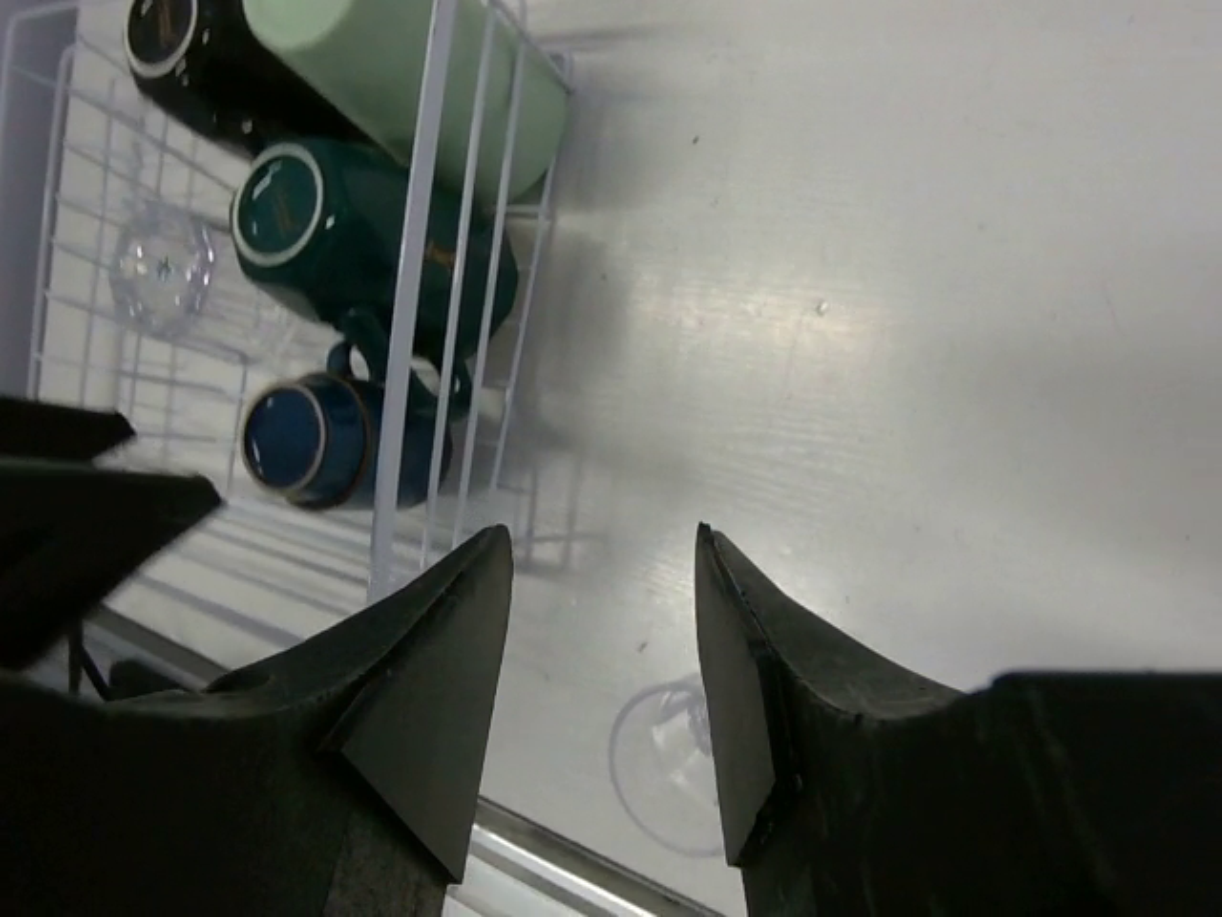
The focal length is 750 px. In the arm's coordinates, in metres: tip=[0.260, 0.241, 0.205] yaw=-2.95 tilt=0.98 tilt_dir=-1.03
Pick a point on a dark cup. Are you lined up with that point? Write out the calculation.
Dark cup: pixel (197, 62)
Where the gripper would land if lowered straight down: (830, 505)
Offset right in the picture ≈ -0.235 m
Offset up in the picture ≈ 0.190 m
Picture right, in the arm's axes = (cos(yaw), sin(yaw)) = (cos(-2.95), sin(-2.95)) = (-0.982, -0.190)
Picture up, in the arm's axes = (-sin(yaw), cos(yaw)) = (0.190, -0.982)
Move = offset right × picture right + offset up × picture up = -0.235 × (-0.982, -0.190) + 0.190 × (0.190, -0.982) = (0.267, -0.142) m
Target = tip + move = (0.260, 0.241) + (0.267, -0.142) = (0.527, 0.099) m
Length of the move = √(0.267² + (-0.142)²) = 0.302 m
Lined up (within 0.02 m)? 0.302 ≥ 0.02, so no
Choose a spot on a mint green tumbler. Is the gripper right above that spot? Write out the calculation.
Mint green tumbler: pixel (358, 48)
Where the gripper would land if lowered straight down: (830, 505)
Offset right in the picture ≈ -0.137 m
Offset up in the picture ≈ 0.169 m
Picture right, in the arm's axes = (cos(yaw), sin(yaw)) = (cos(-2.95), sin(-2.95)) = (-0.982, -0.190)
Picture up, in the arm's axes = (-sin(yaw), cos(yaw)) = (0.190, -0.982)
Move = offset right × picture right + offset up × picture up = -0.137 × (-0.982, -0.190) + 0.169 × (0.190, -0.982) = (0.167, -0.140) m
Target = tip + move = (0.260, 0.241) + (0.167, -0.140) = (0.427, 0.101) m
Length of the move = √(0.167² + (-0.140)²) = 0.218 m
Lined up (within 0.02 m)? 0.218 ≥ 0.02, so no
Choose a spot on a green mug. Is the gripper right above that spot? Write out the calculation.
Green mug: pixel (316, 214)
Where the gripper would land if lowered straight down: (830, 505)
Offset right in the picture ≈ -0.159 m
Offset up in the picture ≈ 0.111 m
Picture right, in the arm's axes = (cos(yaw), sin(yaw)) = (cos(-2.95), sin(-2.95)) = (-0.982, -0.190)
Picture up, in the arm's axes = (-sin(yaw), cos(yaw)) = (0.190, -0.982)
Move = offset right × picture right + offset up × picture up = -0.159 × (-0.982, -0.190) + 0.111 × (0.190, -0.982) = (0.177, -0.079) m
Target = tip + move = (0.260, 0.241) + (0.177, -0.079) = (0.437, 0.162) m
Length of the move = √(0.177² + (-0.079)²) = 0.194 m
Lined up (within 0.02 m)? 0.194 ≥ 0.02, so no
